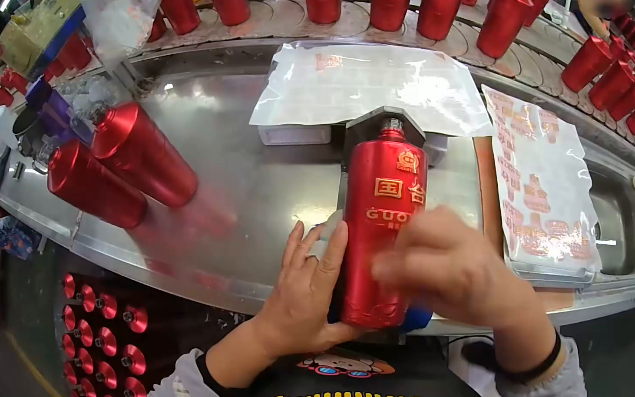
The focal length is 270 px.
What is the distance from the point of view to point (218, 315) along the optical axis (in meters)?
0.656

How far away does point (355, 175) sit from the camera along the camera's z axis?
0.269 metres

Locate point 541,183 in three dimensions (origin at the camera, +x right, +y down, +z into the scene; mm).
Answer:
(417, -34, 371)

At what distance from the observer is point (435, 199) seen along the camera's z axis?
1.224 feet

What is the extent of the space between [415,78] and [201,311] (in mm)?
727

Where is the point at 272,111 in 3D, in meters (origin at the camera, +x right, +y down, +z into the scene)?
(-0.063, -0.119, 0.351)

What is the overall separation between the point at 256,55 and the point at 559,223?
0.683 m

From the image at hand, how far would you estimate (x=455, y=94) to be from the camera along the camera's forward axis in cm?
35.9

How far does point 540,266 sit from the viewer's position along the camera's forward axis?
0.309 m

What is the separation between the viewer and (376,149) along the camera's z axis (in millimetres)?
263

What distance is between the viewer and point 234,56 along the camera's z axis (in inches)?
19.60

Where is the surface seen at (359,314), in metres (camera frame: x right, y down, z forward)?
(0.038, 0.109, 0.235)

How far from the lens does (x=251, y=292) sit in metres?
0.331

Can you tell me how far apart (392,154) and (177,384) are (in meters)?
0.348

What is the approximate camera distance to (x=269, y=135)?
39.2 centimetres

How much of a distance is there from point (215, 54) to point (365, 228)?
0.505m
